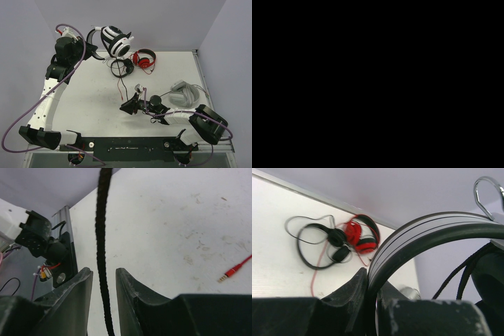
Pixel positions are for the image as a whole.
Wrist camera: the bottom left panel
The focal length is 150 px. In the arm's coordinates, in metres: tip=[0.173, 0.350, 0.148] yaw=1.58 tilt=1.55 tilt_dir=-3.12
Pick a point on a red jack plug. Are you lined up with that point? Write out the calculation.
Red jack plug: at (230, 271)
Going straight down, the gripper lands at: (152, 310)
Gap right in the picture: about 0.123 m
Gap up in the picture: about 0.032 m
Picture right, in the arm's axes = (cos(yaw), sin(yaw)) = (cos(1.58), sin(1.58)) = (-0.009, 1.000)
Picture up, in the arm's axes = (-sin(yaw), cos(yaw)) = (-1.000, -0.009)
Move = gap right * picture right + gap up * picture up = 0.123 * (-0.009, 1.000) + 0.032 * (-1.000, -0.009) = (-0.033, 0.123) m
New position = tip + move = (0.173, 0.350) + (-0.033, 0.123) = (0.140, 0.473) m
Length of the move = sqrt((-0.033)^2 + 0.123^2) = 0.127 m
Lined up (within 0.02 m)? 0.127 >= 0.02, so no
